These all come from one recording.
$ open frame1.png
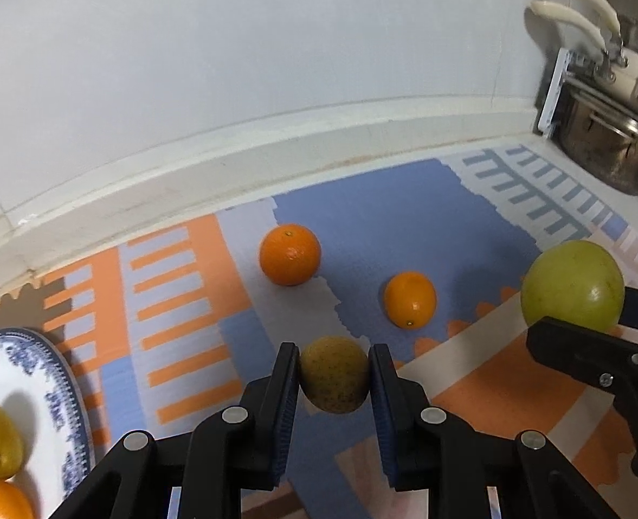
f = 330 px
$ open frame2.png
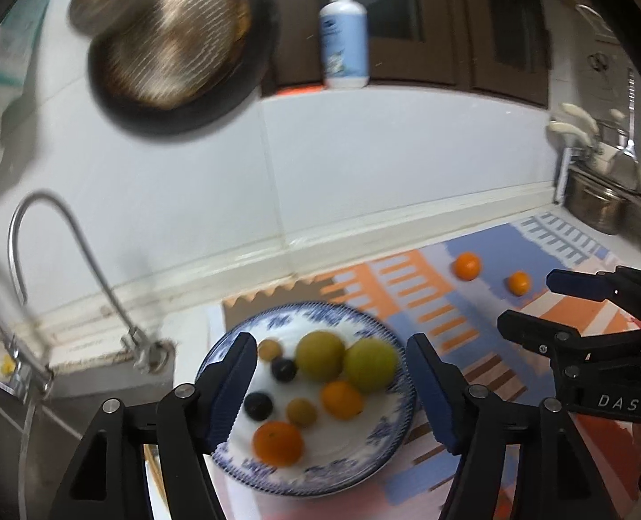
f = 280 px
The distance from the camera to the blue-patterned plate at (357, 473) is 159 mm.
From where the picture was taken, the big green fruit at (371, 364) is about 212 mm away.
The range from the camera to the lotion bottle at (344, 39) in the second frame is 264 mm.
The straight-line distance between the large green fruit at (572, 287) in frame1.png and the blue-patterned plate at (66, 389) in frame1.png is 256 mm.
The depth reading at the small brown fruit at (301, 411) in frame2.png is 205 mm.
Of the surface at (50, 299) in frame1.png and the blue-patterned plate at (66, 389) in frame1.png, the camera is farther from the surface at (50, 299) in frame1.png.
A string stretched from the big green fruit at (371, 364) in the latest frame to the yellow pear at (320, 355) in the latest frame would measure 45 mm.
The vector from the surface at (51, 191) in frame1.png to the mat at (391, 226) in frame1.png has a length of 293 mm.
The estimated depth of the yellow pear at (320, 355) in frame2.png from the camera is 227 mm.
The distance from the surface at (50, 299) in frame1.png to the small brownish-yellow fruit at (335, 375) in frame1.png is 241 mm.
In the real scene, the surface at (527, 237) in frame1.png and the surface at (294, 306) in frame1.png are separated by 215 mm, point to point.
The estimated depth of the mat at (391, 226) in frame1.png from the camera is 263 mm.
